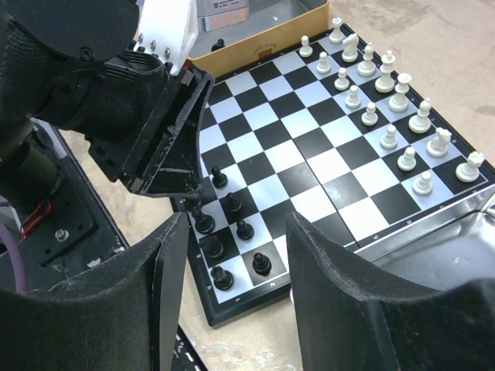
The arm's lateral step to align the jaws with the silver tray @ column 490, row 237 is 21.0 cm right.
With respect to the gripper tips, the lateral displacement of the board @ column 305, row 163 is 6.7 cm right.
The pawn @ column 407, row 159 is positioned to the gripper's right.
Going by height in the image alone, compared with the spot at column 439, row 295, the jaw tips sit higher.
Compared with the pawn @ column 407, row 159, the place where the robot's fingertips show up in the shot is lower.
